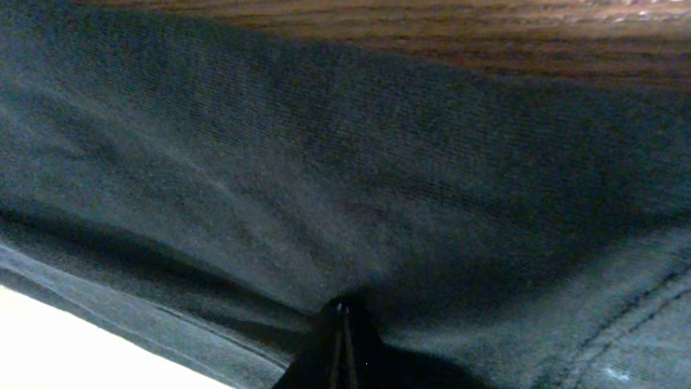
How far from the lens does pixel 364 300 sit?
0.090 meters

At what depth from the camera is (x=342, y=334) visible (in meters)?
0.074

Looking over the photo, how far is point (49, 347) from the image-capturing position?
6.89 inches

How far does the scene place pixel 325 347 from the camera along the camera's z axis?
6.7 cm

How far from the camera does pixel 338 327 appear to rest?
77 mm

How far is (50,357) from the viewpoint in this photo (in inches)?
7.01

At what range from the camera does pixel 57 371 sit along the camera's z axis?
18.1cm
